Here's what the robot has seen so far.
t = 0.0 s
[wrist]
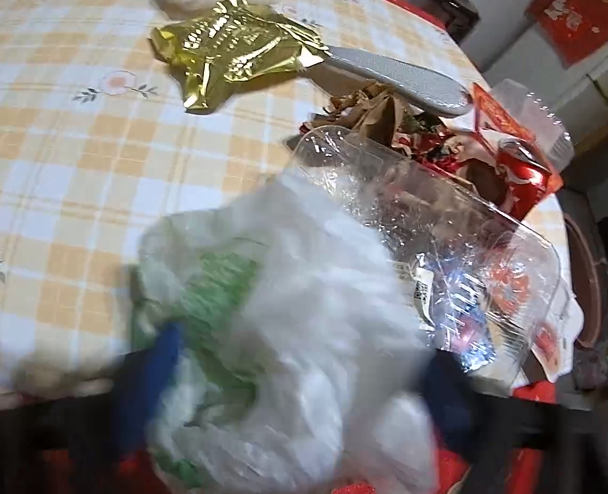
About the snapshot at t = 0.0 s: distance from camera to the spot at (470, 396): 7.5 centimeters
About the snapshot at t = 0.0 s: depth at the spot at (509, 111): 24.4 centimeters
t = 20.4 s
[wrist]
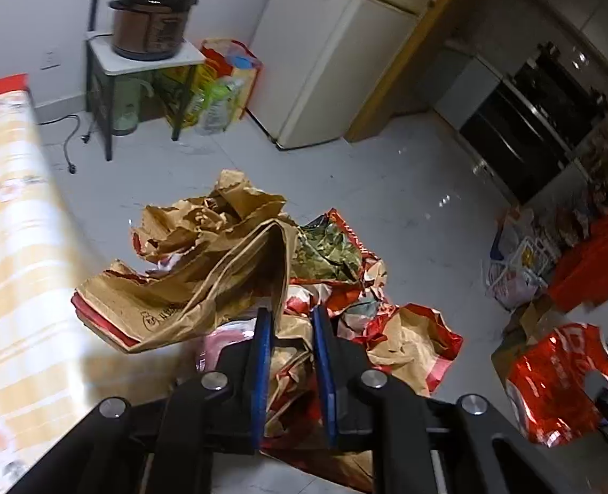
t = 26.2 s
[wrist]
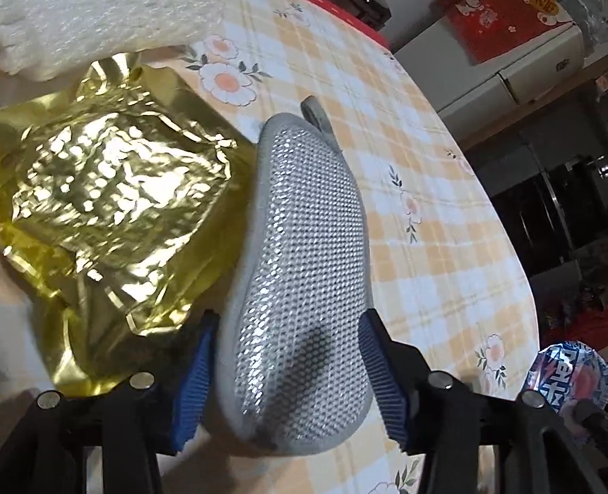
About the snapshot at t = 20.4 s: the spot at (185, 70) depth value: 109.9 centimeters
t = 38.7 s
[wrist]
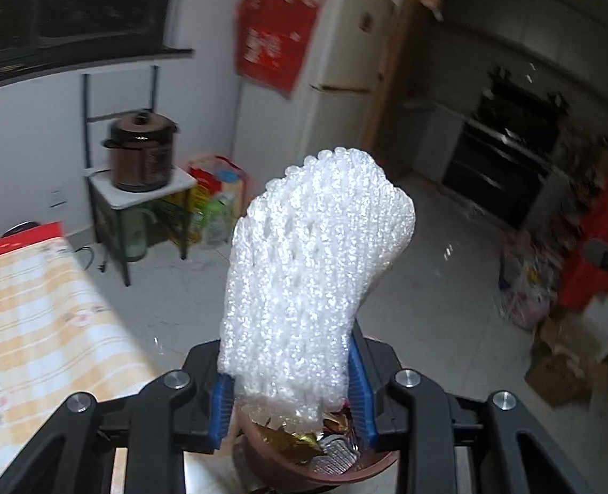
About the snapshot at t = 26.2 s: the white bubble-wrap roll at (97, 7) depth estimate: 8.9 centimeters
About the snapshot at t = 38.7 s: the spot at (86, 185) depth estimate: 127.3 centimeters
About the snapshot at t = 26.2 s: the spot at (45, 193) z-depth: 7.9 centimeters
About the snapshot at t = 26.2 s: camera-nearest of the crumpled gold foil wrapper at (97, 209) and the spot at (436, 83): The crumpled gold foil wrapper at (97, 209)
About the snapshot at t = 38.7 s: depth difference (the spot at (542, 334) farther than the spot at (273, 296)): 123.2 centimeters
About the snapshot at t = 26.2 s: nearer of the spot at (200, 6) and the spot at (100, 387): The spot at (100, 387)
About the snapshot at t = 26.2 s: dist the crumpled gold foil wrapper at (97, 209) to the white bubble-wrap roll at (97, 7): 8.9 centimeters
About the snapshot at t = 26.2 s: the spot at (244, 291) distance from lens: 10.9 centimeters
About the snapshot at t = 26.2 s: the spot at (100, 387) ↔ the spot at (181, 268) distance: 5.0 centimeters
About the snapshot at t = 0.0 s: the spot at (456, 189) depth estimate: 21.4 centimeters
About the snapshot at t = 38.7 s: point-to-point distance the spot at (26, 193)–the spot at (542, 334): 252.5 centimeters
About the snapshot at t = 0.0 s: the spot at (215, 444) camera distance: 9.7 centimeters
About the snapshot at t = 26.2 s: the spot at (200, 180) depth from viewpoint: 11.3 centimeters
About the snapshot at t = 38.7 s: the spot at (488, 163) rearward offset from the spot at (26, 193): 155.9 centimeters
